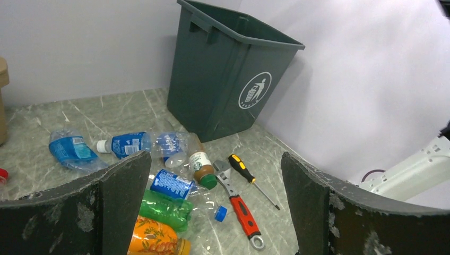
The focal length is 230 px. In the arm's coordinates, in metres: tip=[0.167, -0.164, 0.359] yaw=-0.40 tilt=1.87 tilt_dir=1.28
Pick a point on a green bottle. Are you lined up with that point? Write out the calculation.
Green bottle: pixel (164, 209)
Spot straight below the gripper: below the image
Offset right in the image ≈ -0.012 m
Offset up in the image ≈ 0.162 m
Image right, in the arm's axes = (cos(yaw), sin(yaw)) = (cos(-0.40), sin(-0.40)) = (0.921, -0.389)
Image up, in the arm's axes = (-sin(yaw), cos(yaw)) = (0.389, 0.921)
Move = offset right * image right + offset up * image up = -0.012 * (0.921, -0.389) + 0.162 * (0.389, 0.921) = (0.052, 0.154) m
New position = tip + move = (0.167, -0.164) + (0.052, 0.154) = (0.219, -0.010) m
Length of the move = sqrt(0.052^2 + 0.154^2) = 0.163 m
Lined up (within 0.02 m)? 0.163 >= 0.02, so no
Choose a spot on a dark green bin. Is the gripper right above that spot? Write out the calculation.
Dark green bin: pixel (235, 53)
Spot straight below the gripper: below the image
Offset right in the image ≈ 0.040 m
Offset up in the image ≈ 0.410 m
Image right, in the arm's axes = (cos(yaw), sin(yaw)) = (cos(-0.40), sin(-0.40)) = (0.921, -0.389)
Image up, in the arm's axes = (-sin(yaw), cos(yaw)) = (0.389, 0.921)
Move = offset right * image right + offset up * image up = 0.040 * (0.921, -0.389) + 0.410 * (0.389, 0.921) = (0.196, 0.362) m
New position = tip + move = (0.167, -0.164) + (0.196, 0.362) = (0.363, 0.198) m
Length of the move = sqrt(0.196^2 + 0.362^2) = 0.412 m
Lined up (within 0.02 m)? 0.412 >= 0.02, so no
